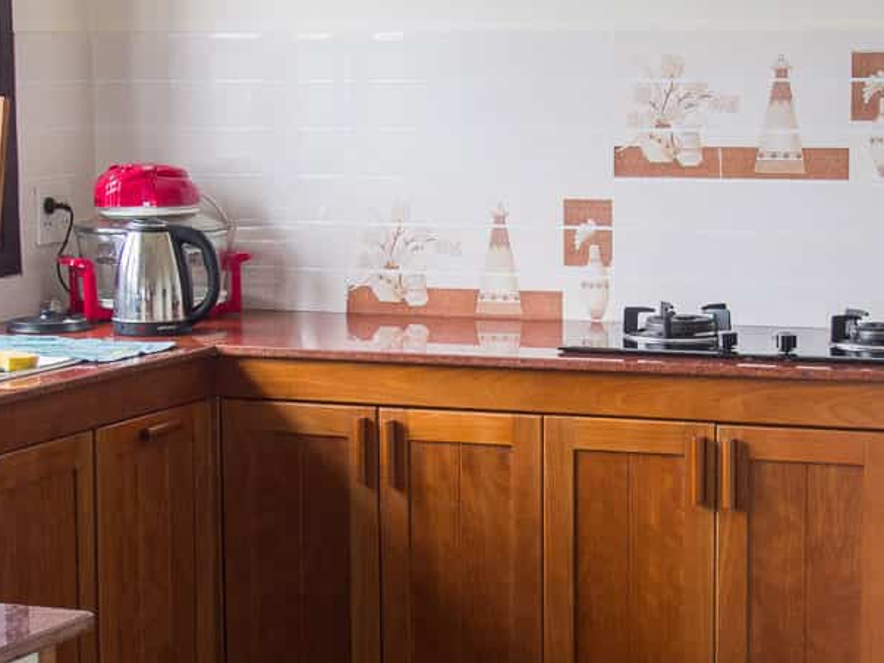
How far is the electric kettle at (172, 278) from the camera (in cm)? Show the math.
Opposite edges: (166, 220), (166, 335)
Physical span ≈ 23.3 cm
Apparent span = 335 - 220 = 115 px
Focal length ≈ 2240 px
Depth = focal length * physical span / apparent span = 2240 * 23.3 / 115 = 453.8 cm
